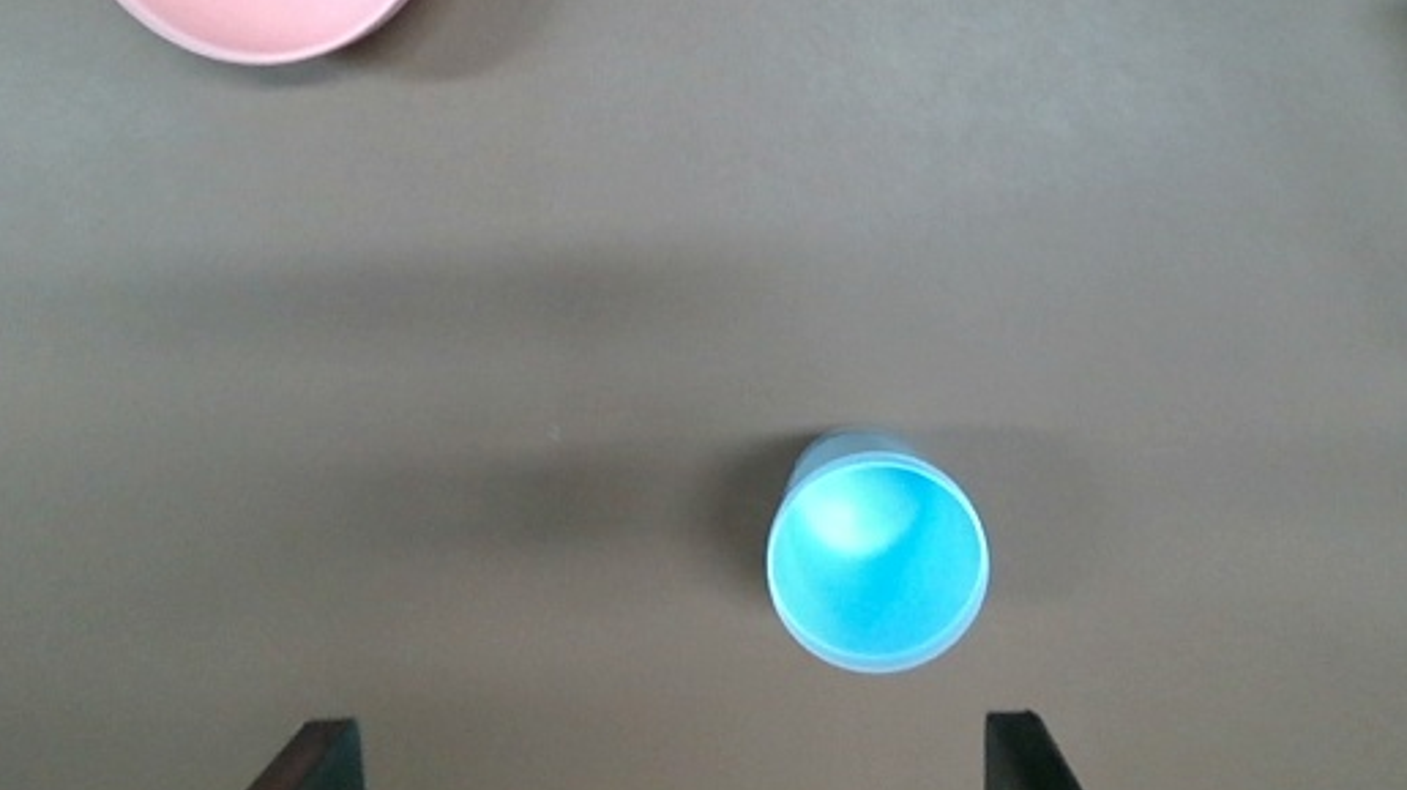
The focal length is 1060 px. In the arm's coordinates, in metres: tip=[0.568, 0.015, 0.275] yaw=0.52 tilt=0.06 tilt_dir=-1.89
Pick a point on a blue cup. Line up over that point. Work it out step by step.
Blue cup: at (878, 556)
Where the gripper would land: (744, 382)
Offset right in the picture ≈ 0.055 m
Offset up in the picture ≈ -0.073 m
Picture right, in the arm's axes = (cos(yaw), sin(yaw)) = (cos(0.52), sin(0.52)) = (0.868, 0.497)
Picture up, in the arm's axes = (-sin(yaw), cos(yaw)) = (-0.497, 0.868)
Move = offset right · picture right + offset up · picture up = 0.055 · (0.868, 0.497) + (-0.073) · (-0.497, 0.868) = (0.084, -0.036) m
Goal = tip + move = (0.568, 0.015) + (0.084, -0.036) = (0.652, -0.021) m
Distance to move = √(0.084² + (-0.036)²) = 0.091 m
Lined up to begin with (within 0.02 m)? 0.091 ≥ 0.02, so no
